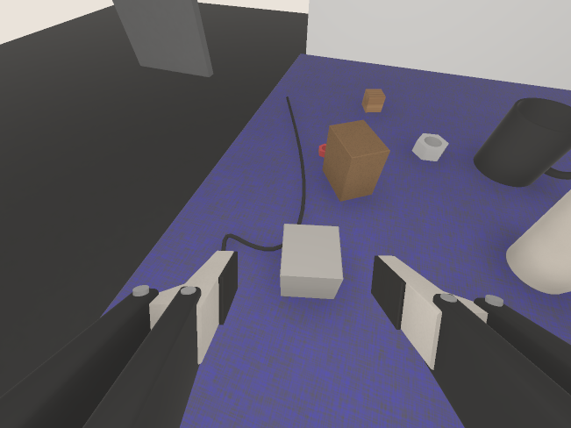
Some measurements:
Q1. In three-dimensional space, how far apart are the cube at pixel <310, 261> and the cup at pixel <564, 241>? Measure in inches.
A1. My estimate is 8.3 inches.

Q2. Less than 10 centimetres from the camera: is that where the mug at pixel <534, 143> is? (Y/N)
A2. N

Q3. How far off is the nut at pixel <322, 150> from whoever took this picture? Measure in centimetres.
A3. Approximately 36.0 centimetres.

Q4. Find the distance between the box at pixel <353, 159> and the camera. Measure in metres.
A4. I'd say 0.257 metres.

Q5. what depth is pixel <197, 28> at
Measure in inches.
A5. 84.5 inches.

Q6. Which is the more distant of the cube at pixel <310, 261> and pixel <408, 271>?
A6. The cube at pixel <310, 261> is deeper.

